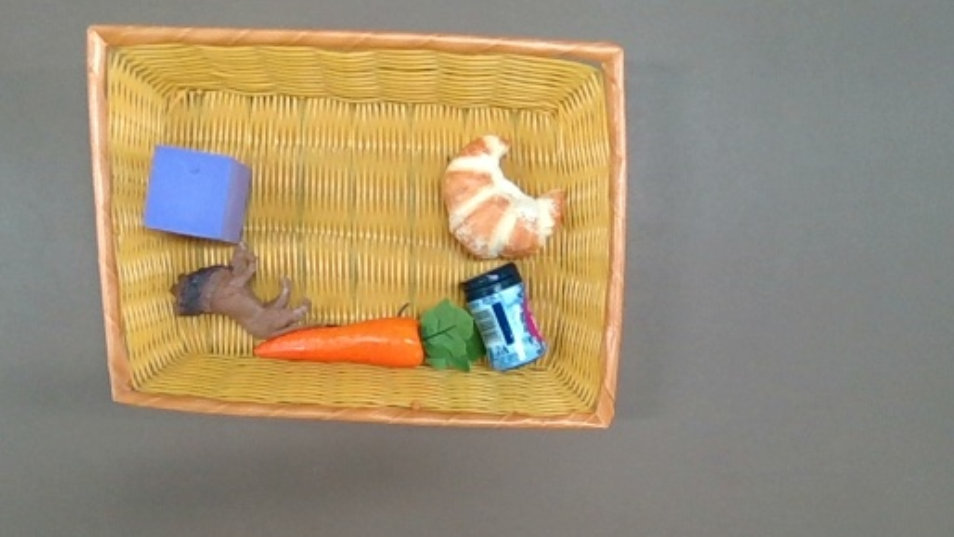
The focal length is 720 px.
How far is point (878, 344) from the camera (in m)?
0.606
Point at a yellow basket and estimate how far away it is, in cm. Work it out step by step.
Location: (346, 125)
Edge pixels: (97, 219), (624, 235)
Size in pixels = sqrt((624 - 97)^2 + (235 - 219)^2) = 527 px
True size: about 39.4 cm
Distance from the camera = focal length * true size / size in pixels = 720 * 39.4 / 527 = 53.8 cm
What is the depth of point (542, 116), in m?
0.581
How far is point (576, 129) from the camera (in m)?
0.566
